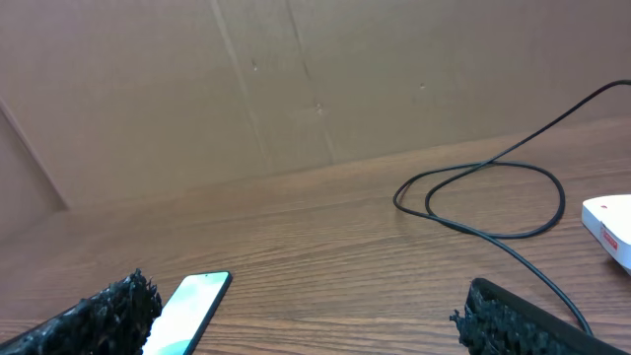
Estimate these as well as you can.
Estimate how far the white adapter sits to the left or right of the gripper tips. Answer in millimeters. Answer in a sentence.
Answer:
That's 258 millimetres to the right.
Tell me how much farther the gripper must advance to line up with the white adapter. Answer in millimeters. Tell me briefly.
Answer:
Roughly 170 millimetres.
